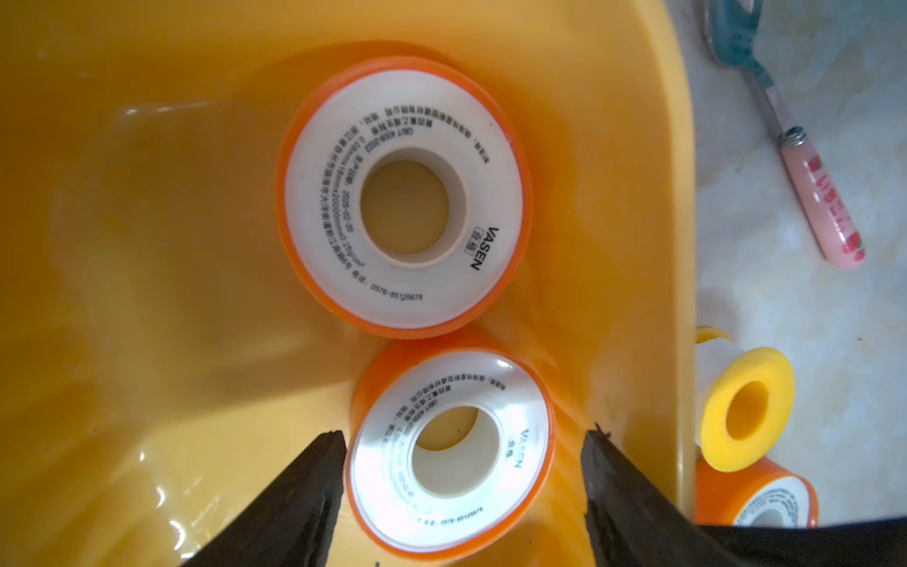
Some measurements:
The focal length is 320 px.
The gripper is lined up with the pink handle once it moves 164 millimeters right and 63 millimeters up.
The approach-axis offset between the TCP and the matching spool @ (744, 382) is 45 millimeters.
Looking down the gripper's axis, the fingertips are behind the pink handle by 94 millimeters.
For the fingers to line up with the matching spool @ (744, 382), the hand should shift 131 millimeters right.
